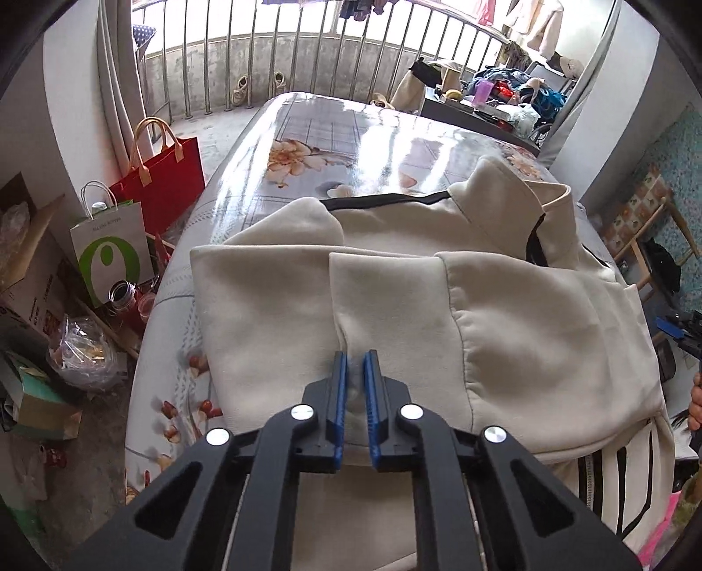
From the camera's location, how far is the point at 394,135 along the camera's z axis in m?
0.327

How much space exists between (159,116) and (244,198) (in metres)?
1.830

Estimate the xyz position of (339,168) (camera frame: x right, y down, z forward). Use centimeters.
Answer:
(-1.1, -12.6, 24.6)

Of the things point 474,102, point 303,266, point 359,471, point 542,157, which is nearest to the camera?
point 359,471

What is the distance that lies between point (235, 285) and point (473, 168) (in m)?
0.346

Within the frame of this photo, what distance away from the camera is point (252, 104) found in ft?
4.745

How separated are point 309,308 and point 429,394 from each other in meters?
0.072

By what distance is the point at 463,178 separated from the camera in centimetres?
29.0

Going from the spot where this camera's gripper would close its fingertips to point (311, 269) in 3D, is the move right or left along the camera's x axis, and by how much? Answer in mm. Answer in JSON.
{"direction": "left", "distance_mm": 21}

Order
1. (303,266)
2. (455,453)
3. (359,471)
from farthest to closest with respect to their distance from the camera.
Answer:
(303,266) > (359,471) > (455,453)

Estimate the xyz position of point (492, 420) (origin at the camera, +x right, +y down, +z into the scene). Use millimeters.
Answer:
(68, 59, 107)

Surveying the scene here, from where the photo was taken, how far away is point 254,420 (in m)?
0.097

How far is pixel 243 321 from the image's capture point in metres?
0.126

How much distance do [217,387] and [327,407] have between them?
0.198 feet

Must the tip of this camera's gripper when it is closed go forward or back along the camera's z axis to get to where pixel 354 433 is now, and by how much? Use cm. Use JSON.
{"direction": "back", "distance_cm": 3.1}

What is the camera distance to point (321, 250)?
149 mm

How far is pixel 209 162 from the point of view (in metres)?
1.021

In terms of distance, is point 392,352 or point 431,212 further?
point 431,212

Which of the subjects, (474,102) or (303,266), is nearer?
(303,266)

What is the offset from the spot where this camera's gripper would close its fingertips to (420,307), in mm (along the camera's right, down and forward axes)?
(36, -29, 4)

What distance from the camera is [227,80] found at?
1.231 m

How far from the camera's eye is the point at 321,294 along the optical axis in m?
0.142

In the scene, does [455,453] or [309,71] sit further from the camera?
[309,71]

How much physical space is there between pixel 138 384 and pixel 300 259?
124 mm

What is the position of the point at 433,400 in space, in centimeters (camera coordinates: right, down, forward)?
(3.7, 4.6, 11.0)

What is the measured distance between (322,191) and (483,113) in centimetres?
111.6

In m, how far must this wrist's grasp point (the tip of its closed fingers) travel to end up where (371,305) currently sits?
0.032
